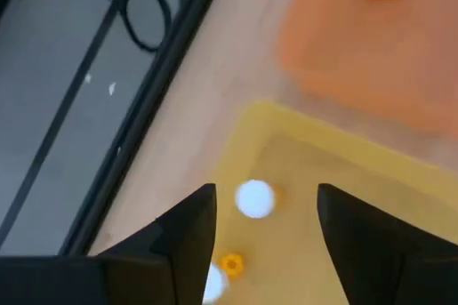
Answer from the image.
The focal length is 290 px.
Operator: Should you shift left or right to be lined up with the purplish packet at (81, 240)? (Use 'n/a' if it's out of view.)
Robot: n/a
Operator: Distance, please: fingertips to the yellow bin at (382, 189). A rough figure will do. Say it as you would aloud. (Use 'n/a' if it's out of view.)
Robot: one hundred sixty-two millimetres
